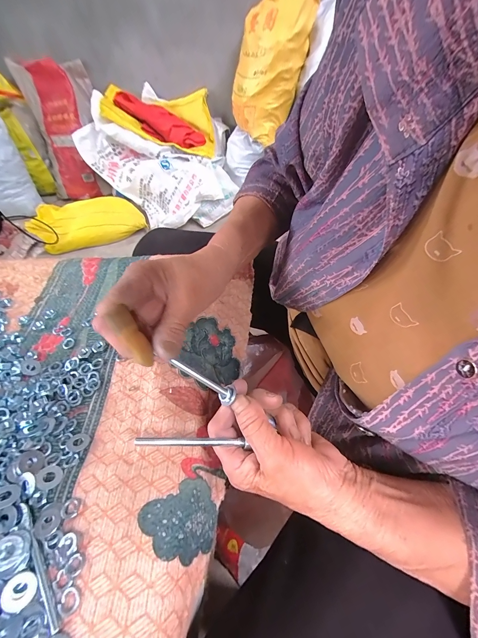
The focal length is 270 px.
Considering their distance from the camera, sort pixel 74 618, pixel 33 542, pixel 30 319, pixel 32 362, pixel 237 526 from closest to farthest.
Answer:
pixel 74 618 → pixel 33 542 → pixel 32 362 → pixel 30 319 → pixel 237 526

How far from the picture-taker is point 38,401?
0.261 metres

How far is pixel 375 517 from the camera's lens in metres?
0.190

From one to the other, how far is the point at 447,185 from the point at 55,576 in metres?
0.349

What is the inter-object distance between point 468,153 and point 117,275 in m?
0.385

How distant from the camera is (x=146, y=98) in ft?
5.252

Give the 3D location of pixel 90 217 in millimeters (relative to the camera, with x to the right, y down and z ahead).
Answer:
(-716, -488, 1299)

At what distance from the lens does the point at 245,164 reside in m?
1.454

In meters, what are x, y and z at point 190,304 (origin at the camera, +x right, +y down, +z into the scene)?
(-0.039, -0.012, 0.220)

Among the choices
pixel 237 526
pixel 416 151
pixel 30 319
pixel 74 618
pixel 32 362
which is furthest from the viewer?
pixel 237 526

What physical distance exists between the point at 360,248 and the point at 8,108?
2054 mm

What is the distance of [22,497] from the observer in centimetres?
20.8

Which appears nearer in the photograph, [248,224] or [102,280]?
[248,224]

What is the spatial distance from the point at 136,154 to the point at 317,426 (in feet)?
5.157

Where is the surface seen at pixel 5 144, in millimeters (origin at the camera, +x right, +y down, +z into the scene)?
(-1141, -848, 1313)

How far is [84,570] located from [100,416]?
4.42 inches

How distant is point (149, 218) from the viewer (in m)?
1.481

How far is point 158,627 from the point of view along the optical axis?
17.1 cm

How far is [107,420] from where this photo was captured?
0.257 m

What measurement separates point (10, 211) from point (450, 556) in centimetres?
201.3

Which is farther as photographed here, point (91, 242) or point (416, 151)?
point (91, 242)

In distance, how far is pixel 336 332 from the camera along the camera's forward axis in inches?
10.46
